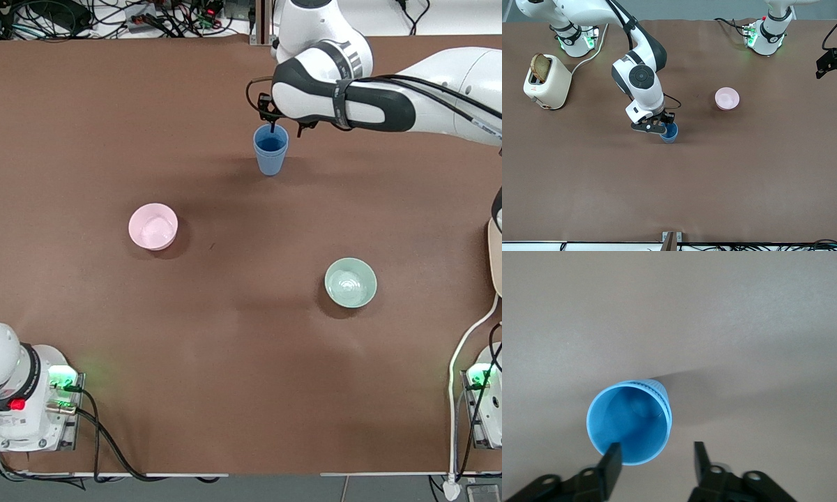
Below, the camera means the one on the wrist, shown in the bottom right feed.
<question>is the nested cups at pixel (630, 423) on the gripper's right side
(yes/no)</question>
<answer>No.</answer>
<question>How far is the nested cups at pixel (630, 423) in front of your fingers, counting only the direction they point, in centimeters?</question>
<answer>Something like 10.2cm.</answer>
